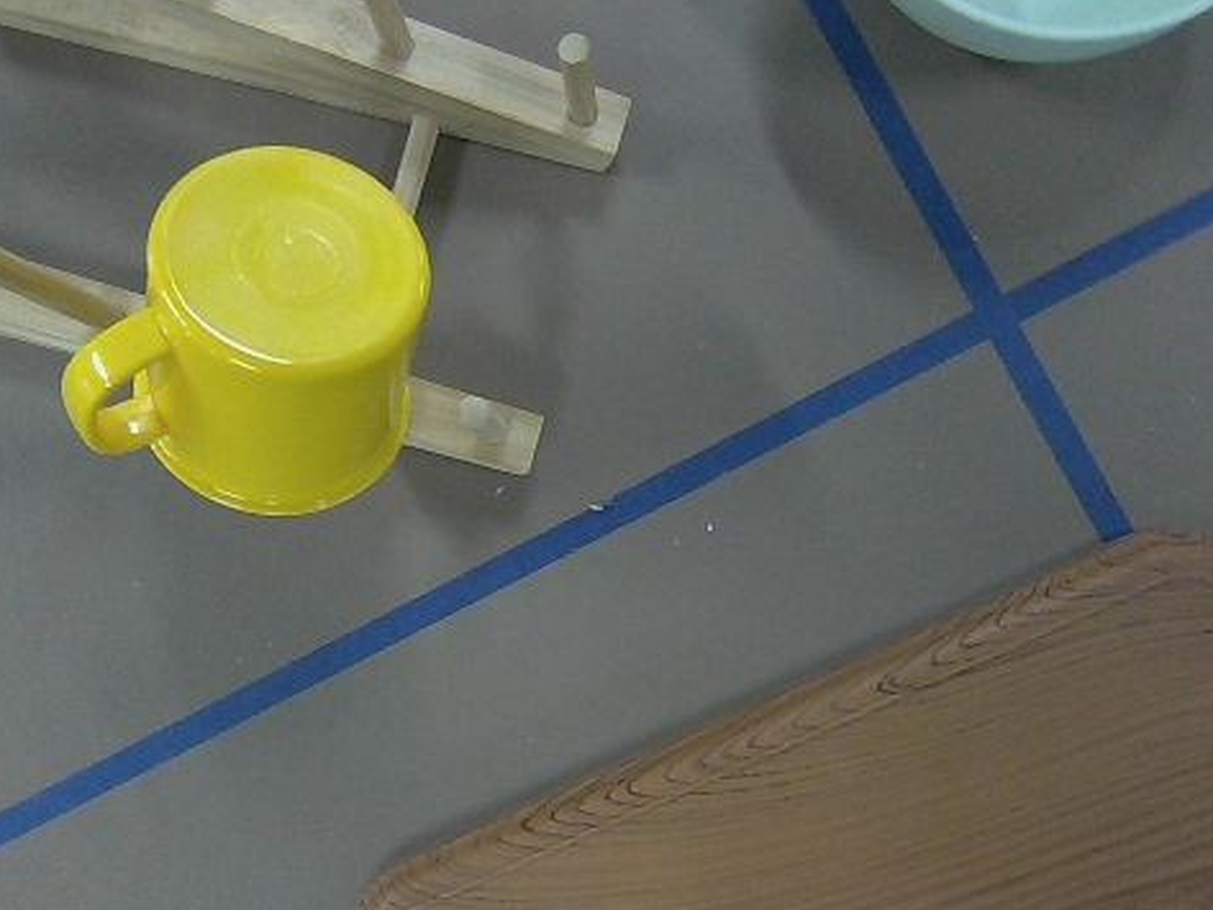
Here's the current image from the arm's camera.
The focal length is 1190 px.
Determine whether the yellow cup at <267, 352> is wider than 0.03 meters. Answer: Yes
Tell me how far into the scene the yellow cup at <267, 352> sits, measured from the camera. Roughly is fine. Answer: 27 centimeters
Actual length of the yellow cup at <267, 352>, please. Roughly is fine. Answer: 9 centimeters
